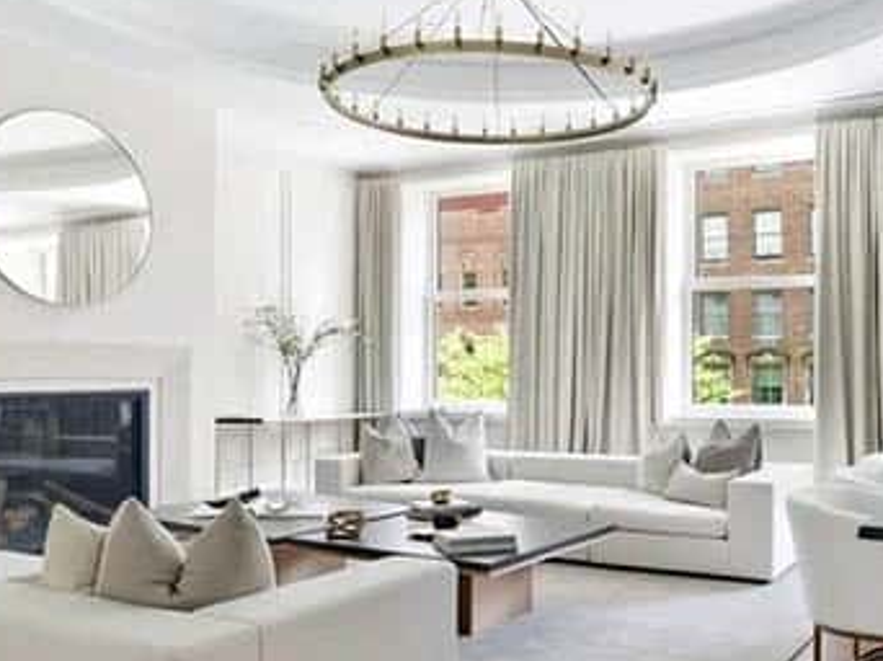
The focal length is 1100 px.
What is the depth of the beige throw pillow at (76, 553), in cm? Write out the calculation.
Edge pixels: (71, 508), (54, 588)
Actual size: about 20.7 cm
Apparent size = sqrt((71 - 54)^2 + (588 - 508)^2) = 82 px
Distance from the camera = focal length * actual size / apparent size = 1100 * 20.7 / 82 = 277.7 cm
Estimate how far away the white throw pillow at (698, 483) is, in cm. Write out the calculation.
Edge pixels: (666, 479), (728, 492)
Actual size: about 33.9 cm
Apparent size = sqrt((728 - 666)^2 + (492 - 479)^2) = 63 px
Distance from the camera = focal length * actual size / apparent size = 1100 * 33.9 / 63 = 591.9 cm
